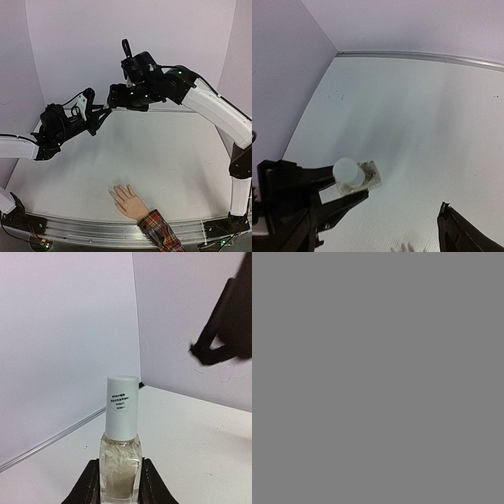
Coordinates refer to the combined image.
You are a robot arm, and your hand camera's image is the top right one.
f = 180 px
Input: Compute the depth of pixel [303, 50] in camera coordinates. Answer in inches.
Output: 24.0 inches.
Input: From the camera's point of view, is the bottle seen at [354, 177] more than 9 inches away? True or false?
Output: False.
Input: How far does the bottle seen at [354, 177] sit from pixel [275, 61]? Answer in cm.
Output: 56.4 centimeters.
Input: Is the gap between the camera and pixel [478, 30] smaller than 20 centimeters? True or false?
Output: False.
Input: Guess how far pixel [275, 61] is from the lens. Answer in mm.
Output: 521 millimeters.
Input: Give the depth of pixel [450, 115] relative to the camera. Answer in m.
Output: 0.469 meters.
